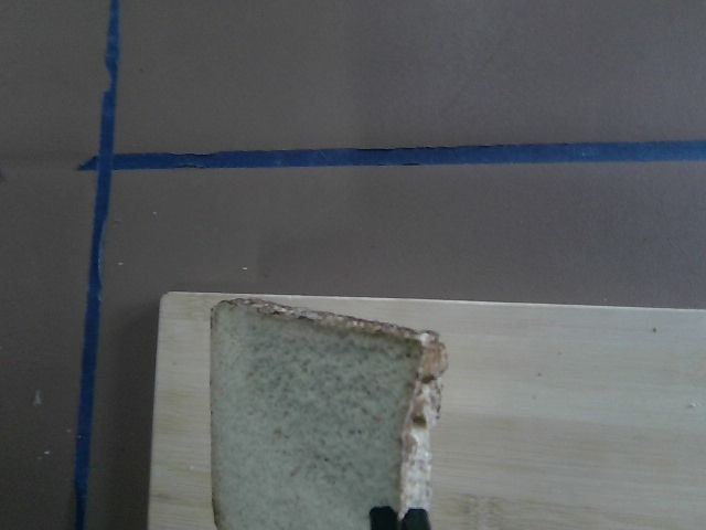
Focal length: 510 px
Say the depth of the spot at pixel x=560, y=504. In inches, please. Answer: 9.5 inches or so.
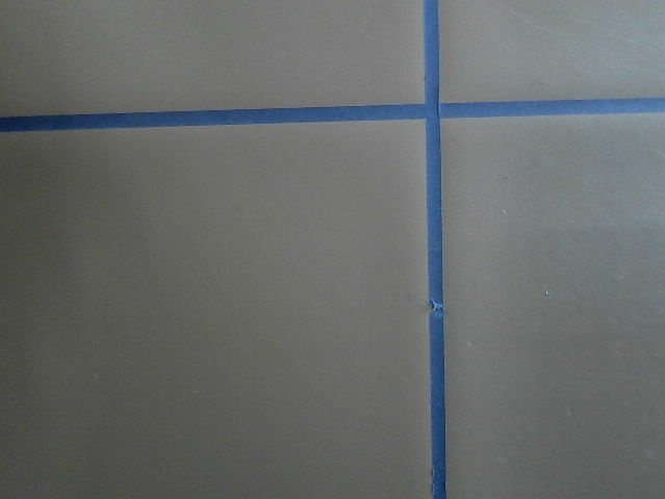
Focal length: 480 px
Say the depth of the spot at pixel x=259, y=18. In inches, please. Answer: 12.6 inches or so.
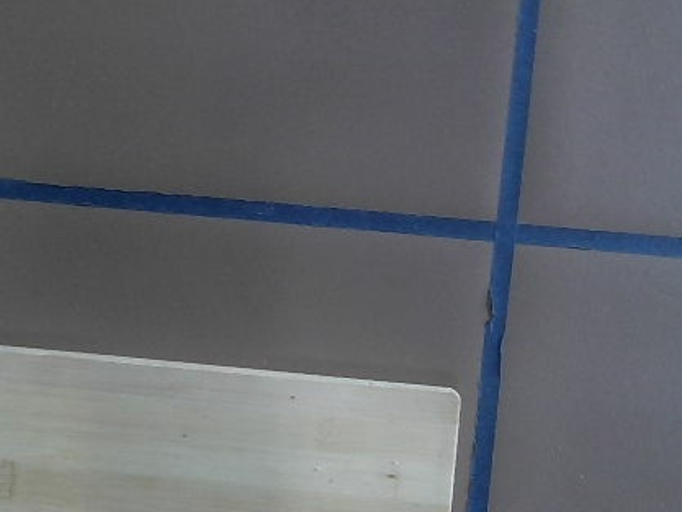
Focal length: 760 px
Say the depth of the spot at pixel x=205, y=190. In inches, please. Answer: 15.2 inches or so.
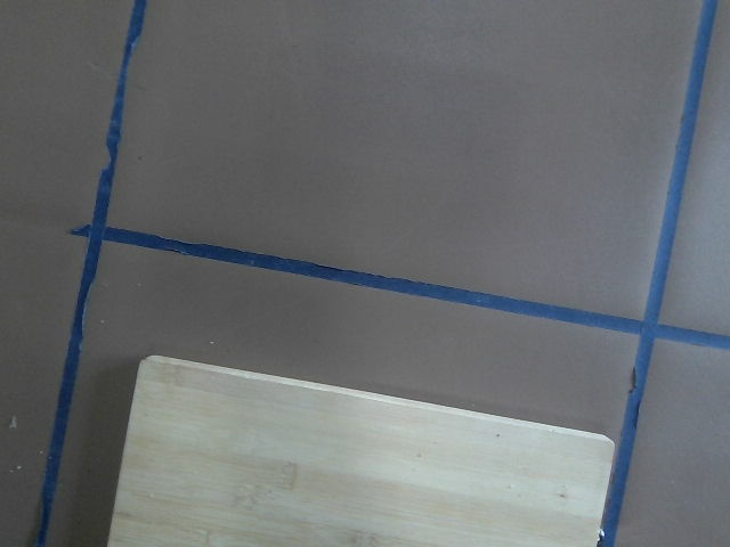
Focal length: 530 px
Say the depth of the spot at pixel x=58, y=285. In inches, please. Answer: 15.0 inches or so.
